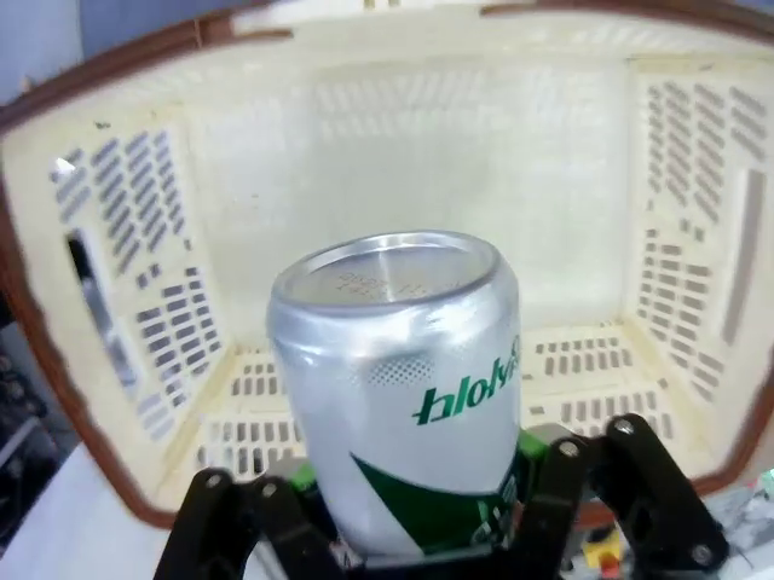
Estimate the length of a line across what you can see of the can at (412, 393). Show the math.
Actual size ≈ 5.2 cm
Edge pixels: (289, 393), (518, 393)
Size in the image = 518 - 289 = 229 px
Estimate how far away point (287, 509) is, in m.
0.095
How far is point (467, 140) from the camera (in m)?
0.309
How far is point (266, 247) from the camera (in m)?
0.356
